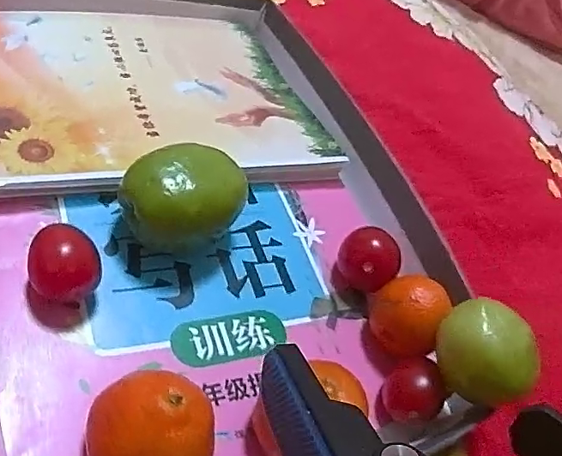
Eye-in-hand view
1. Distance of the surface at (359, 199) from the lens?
30 centimetres
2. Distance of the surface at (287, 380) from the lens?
11 centimetres
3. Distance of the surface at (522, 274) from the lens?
34 centimetres
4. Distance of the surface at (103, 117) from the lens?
24 centimetres
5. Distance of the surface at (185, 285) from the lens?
22 centimetres
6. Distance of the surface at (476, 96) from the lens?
44 centimetres
